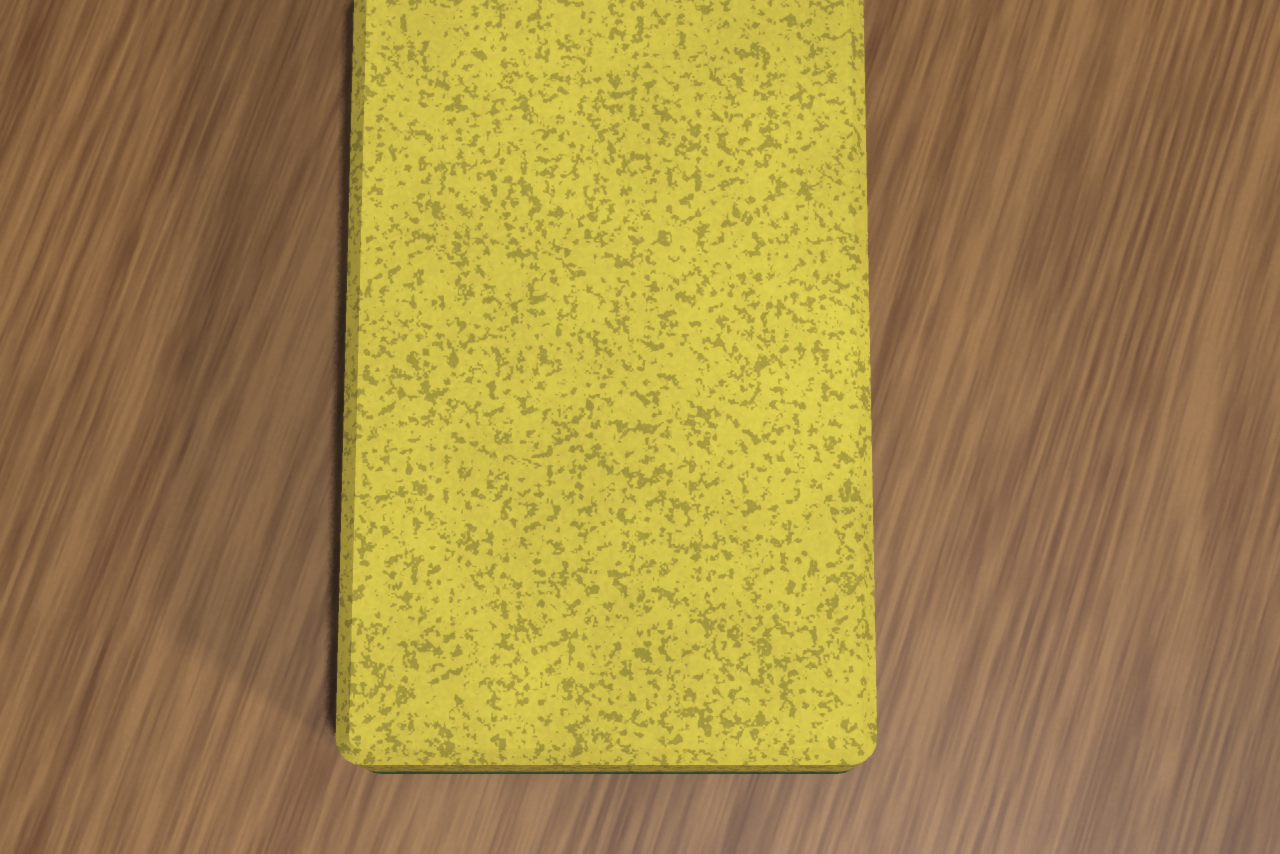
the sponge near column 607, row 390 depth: 31.6 centimeters
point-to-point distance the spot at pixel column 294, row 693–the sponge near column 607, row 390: 6.4 centimeters
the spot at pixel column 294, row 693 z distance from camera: 33.5 centimeters
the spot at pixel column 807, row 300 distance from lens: 31.8 centimeters
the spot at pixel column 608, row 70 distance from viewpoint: 32.5 centimeters
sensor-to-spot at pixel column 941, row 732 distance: 33.3 centimeters
